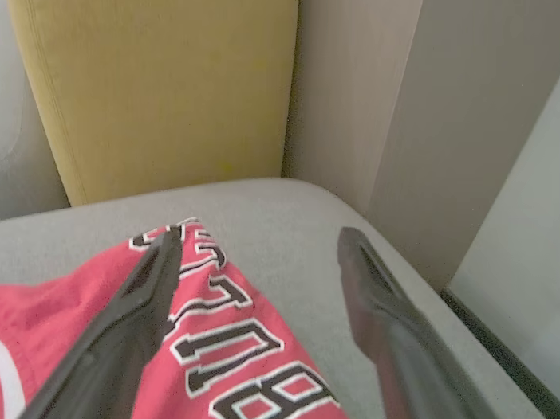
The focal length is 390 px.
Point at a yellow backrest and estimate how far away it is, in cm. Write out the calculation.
Position in the image: (149, 44)
Opposite edges: (20, 49), (295, 49)
Apparent size = 295 - 20 = 275 px
Real size ≈ 29.6 cm
Distance from the camera = focal length · real size / apparent size = 390 · 29.6 / 275 = 42.0 cm
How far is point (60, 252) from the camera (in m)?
0.315
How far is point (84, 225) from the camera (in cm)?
35.0
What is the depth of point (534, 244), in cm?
50.0
